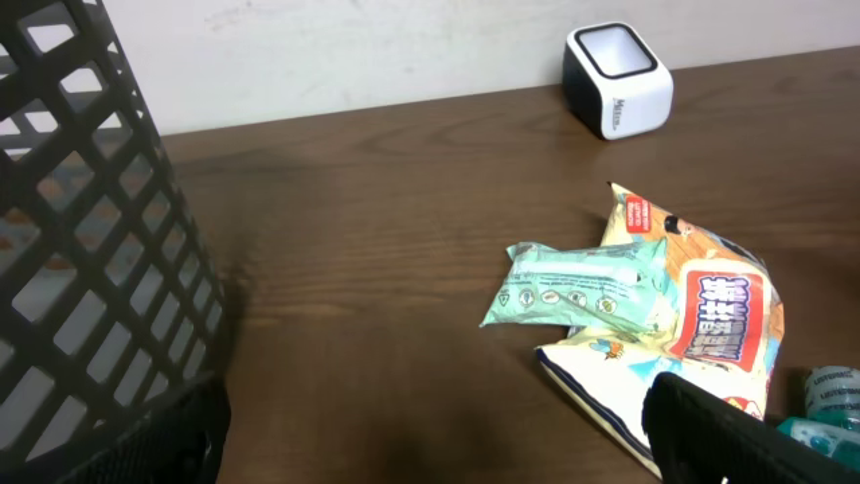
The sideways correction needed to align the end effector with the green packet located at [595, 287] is 4.2 inches to the right.
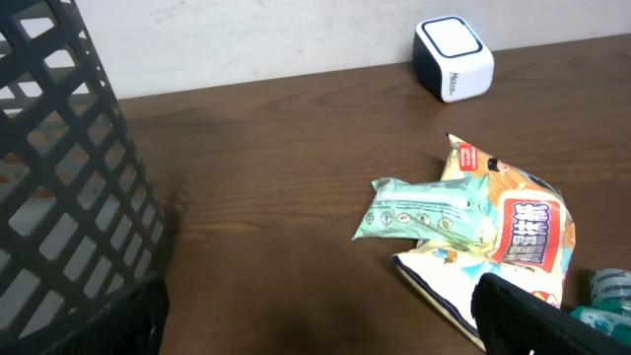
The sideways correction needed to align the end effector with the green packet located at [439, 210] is 4.2 inches to the right.
